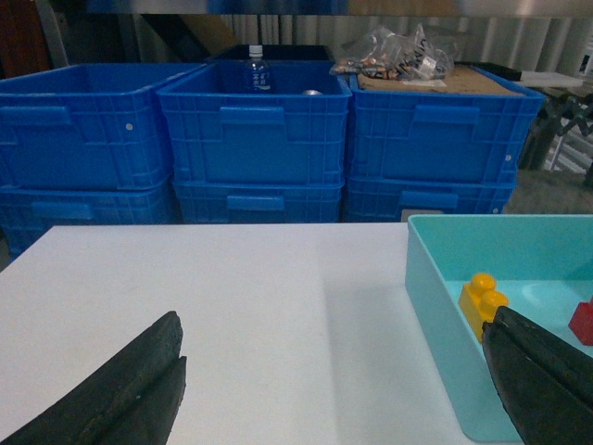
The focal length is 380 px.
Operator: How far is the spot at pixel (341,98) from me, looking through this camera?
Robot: approx. 594 mm
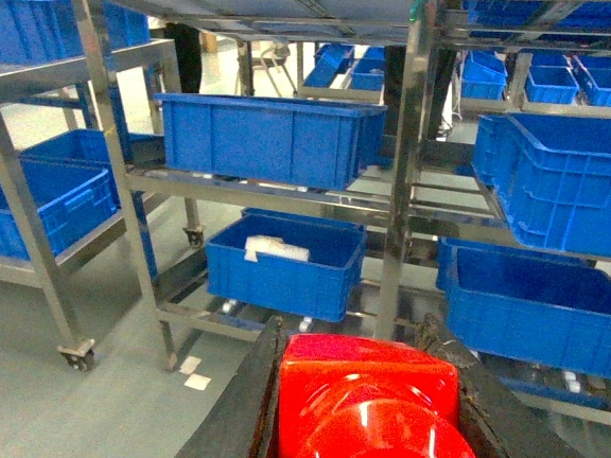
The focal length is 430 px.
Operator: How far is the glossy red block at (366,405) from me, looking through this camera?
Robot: approx. 67 mm
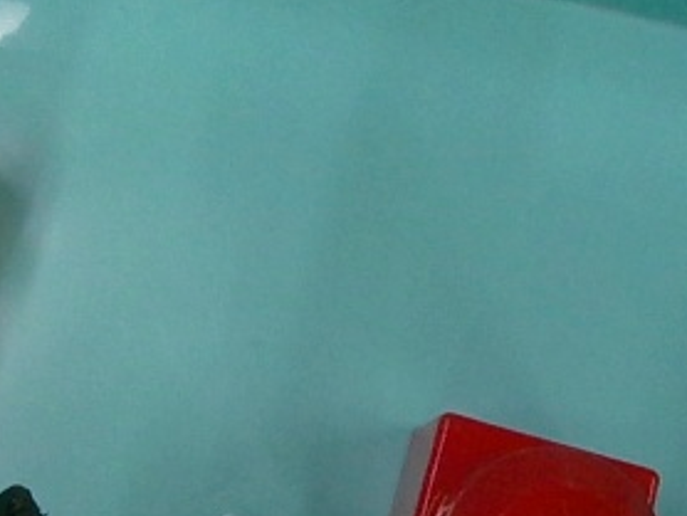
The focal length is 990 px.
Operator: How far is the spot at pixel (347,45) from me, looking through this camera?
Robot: approx. 182 mm
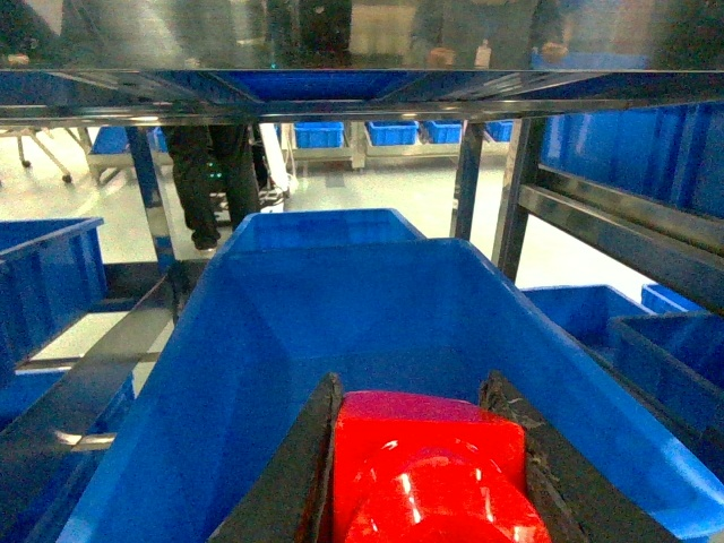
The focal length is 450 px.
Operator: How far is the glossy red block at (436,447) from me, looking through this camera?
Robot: approx. 71 mm
